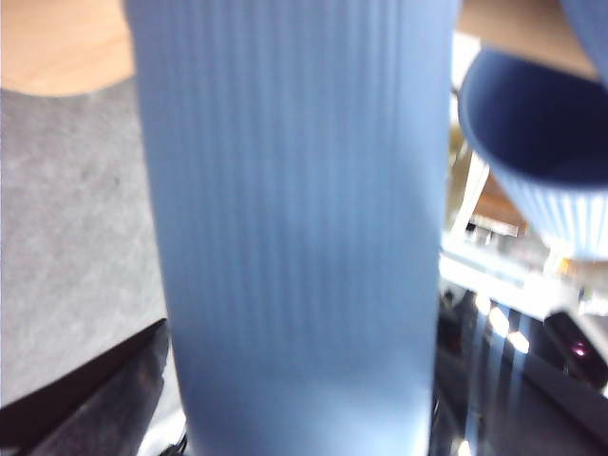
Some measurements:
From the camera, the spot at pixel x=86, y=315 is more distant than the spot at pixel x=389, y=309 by 191 millimetres.
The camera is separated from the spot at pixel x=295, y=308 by 76 millimetres.
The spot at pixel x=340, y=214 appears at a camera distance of 70 millimetres.
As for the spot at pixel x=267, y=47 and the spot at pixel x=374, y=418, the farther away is the spot at pixel x=374, y=418.
